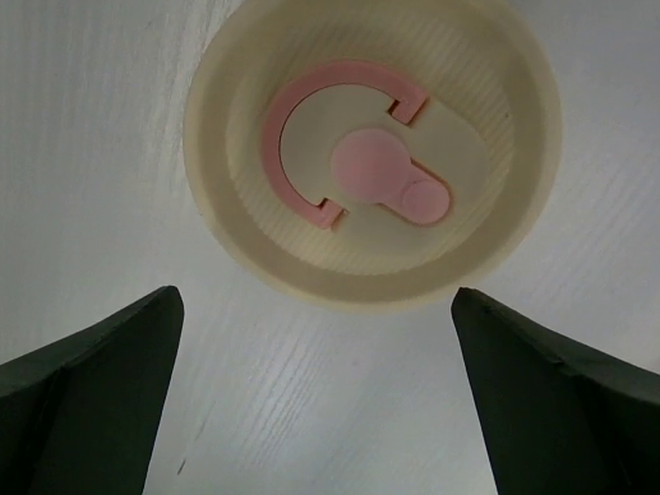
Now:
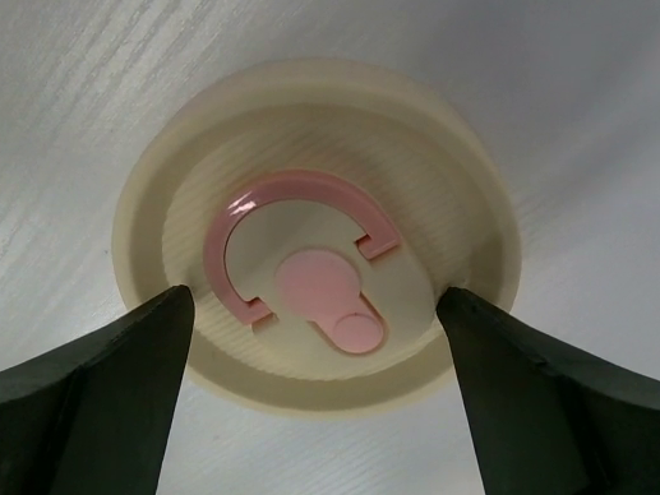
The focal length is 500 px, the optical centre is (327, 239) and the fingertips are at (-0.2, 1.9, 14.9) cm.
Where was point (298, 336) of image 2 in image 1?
[373, 222]
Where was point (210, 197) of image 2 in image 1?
[254, 122]
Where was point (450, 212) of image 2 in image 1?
[465, 51]
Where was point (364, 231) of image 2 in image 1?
[391, 97]
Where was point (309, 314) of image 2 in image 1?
[374, 197]
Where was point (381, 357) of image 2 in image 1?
[457, 219]
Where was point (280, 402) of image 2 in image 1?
[388, 297]
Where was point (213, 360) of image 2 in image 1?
[312, 277]
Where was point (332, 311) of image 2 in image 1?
[393, 187]
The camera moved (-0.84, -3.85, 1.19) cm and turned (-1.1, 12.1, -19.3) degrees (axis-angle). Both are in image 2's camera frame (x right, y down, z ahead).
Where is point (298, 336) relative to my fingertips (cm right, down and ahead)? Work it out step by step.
In image 1: (373, 222)
Lens distortion: small
Without the rotation = (373, 222) rotated by (1.1, -12.1, 19.3) degrees = (274, 211)
Shift in y = 211 - 336 = -125 px
Pixels from centre = 211 - 239 = -28 px
Depth = (focal length * move down - pixels from centre * move ahead) / shift = (500 * (-3.85) - (-28) * 1.19) / (-125) = (-1925 - (-33.32)) / (-125) = -1891.68 / (-125) = 15.1 cm
Right of the camera = (x - centre x) * depth / focal length = (298 - 327) * 15.1 / 500 = -0.9 cm
Down from the camera = (y - centre y) * depth / focal length = (336 - 239) * 15.1 / 500 = 2.9 cm
Offset = (right, down, depth) - fingertips = (-0.9, 2.9, 15.1) - (-0.2, 1.9, 14.9) = (-0.7, 1.0, 0.2) cm
Is that point where the fingertips would close? yes
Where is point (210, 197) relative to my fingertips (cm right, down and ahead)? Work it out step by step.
In image 1: (254, 122)
Lens distortion: small
Without the rotation = (254, 122) rotated by (1.1, -12.1, 19.3) degrees = (190, 70)
Shift in y = 70 - 197 = -127 px
Pixels from centre = 70 - 239 = -169 px
Depth = (focal length * move down - pixels from centre * move ahead) / shift = (500 * (-3.85) - (-169) * 1.19) / (-127) = (-1925 - (-201.11)) / (-127) = -1723.89 / (-127) = 13.6 cm
Right of the camera = (x - centre x) * depth / focal length = (210 - 327) * 13.6 / 500 = -3.2 cm
Down from the camera = (y - centre y) * depth / focal length = (197 - 239) * 13.6 / 500 = -1.1 cm
Offset = (right, down, depth) - fingertips = (-3.2, -1.1, 13.6) - (-0.2, 1.9, 14.9) = (-3.0, -3.0, -1.3) cm
Is that point where the fingertips would close? no
